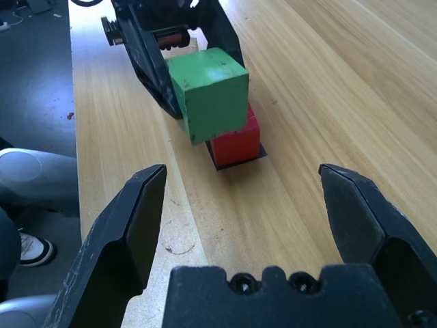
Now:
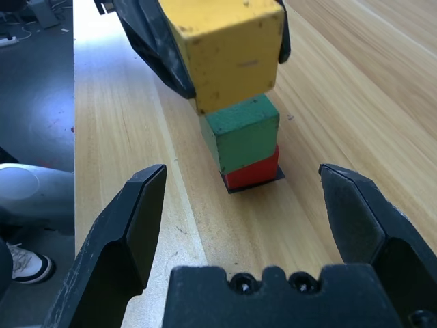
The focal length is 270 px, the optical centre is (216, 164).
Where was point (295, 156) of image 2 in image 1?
[278, 136]
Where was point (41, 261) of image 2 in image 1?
[42, 245]
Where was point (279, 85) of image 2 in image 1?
[264, 69]
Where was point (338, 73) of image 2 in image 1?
[320, 60]
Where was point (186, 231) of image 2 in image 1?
[178, 202]
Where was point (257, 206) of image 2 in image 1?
[241, 180]
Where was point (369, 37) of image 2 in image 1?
[352, 26]
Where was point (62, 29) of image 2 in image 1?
[54, 14]
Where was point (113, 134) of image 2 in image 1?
[111, 118]
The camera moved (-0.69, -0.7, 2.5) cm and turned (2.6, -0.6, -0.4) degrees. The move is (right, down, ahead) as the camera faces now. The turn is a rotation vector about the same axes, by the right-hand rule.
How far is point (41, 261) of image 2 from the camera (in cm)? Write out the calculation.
Same point in image 1: (42, 245)
Lens distortion: small
With the camera's turn undone = (42, 245) rotated by (-2.6, 0.6, 0.4) degrees = (43, 257)
Parallax in y = 257 − 261 = -4 px, too small to triangulate
Estimated depth ≈ 94.4 cm
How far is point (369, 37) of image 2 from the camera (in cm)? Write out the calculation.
Same point in image 1: (352, 26)
Lens distortion: small
With the camera's turn undone = (352, 26) rotated by (-2.6, 0.6, 0.4) degrees = (353, 41)
Parallax in x = 353 − 369 = -16 px
Pixels from centre = 353 − 216 = 137 px
Depth = (focal length × move right − pixels from centre × move ahead) ÷ parallax = (270 × (-0.69) − 137 × 2.5) ÷ (-16) = (-186.3 − 342.5) ÷ (-16) = -528.8 ÷ (-16) = 33.0 cm
